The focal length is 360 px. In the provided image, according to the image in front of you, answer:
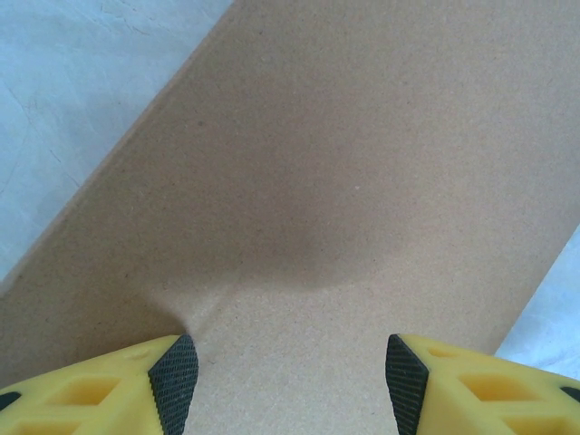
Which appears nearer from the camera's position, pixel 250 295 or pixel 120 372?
pixel 120 372

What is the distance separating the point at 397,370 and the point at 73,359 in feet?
0.288

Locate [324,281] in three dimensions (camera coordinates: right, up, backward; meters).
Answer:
(0.014, -0.022, -0.124)

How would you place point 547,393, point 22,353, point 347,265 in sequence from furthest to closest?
point 347,265
point 22,353
point 547,393

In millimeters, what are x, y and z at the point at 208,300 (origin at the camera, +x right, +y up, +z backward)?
(-23, -25, -107)

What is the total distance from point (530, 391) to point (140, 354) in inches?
3.17

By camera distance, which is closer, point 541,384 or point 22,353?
point 541,384

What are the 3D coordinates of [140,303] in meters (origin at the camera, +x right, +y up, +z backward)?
(-0.041, -0.024, -0.100)

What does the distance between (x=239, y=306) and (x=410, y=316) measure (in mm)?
75

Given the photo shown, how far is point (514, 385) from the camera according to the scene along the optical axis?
7.3cm

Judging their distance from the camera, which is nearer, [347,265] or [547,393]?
[547,393]

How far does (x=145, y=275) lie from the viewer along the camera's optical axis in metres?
0.100

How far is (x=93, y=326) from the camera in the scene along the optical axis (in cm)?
9.7

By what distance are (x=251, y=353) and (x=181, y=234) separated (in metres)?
0.045

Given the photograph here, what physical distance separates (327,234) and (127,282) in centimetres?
6.4

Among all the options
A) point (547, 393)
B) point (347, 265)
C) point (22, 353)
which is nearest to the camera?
point (547, 393)

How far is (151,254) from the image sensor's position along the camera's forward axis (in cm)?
10.0

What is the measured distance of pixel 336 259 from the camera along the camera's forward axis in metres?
0.125

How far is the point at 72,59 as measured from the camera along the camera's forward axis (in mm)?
88

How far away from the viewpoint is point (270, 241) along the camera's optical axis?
0.114 meters

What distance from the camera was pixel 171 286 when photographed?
0.103 metres

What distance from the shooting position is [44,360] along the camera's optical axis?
9.6cm

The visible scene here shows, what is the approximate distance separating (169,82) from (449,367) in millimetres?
99
